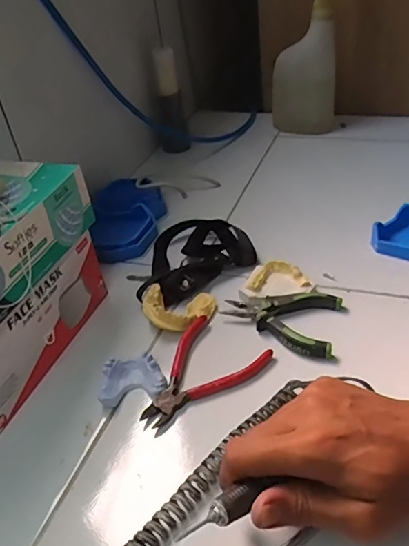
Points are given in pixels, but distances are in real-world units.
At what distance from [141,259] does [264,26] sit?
1.608 feet

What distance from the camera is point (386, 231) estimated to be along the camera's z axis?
54.8cm

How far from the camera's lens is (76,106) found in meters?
0.609

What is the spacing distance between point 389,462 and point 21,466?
369 millimetres

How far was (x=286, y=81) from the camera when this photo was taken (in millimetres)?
765

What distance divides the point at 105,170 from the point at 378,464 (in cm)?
52.3

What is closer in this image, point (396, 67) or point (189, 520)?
point (189, 520)

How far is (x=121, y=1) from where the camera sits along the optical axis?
0.747 metres

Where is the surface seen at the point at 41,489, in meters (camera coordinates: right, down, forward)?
(-0.164, 0.218, 0.479)

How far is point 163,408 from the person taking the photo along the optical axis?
39.3cm

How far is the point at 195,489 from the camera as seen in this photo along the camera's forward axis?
0.334m

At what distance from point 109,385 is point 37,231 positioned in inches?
5.61

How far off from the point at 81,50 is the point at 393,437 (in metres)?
0.543

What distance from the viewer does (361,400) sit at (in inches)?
11.75

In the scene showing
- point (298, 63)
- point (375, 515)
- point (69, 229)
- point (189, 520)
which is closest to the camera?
point (375, 515)

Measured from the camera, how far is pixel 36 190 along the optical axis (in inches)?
17.03

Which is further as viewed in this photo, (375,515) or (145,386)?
(145,386)

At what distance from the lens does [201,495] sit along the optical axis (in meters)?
0.334

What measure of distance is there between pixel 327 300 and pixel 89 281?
0.796 feet

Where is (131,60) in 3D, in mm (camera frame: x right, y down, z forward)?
(-114, -334, 780)

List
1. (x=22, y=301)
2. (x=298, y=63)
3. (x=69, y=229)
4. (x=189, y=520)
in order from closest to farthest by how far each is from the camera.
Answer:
(x=189, y=520), (x=22, y=301), (x=69, y=229), (x=298, y=63)

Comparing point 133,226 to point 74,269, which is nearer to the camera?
point 74,269

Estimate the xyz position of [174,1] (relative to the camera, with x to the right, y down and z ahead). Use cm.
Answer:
(-4.7, -42.9, 78.7)
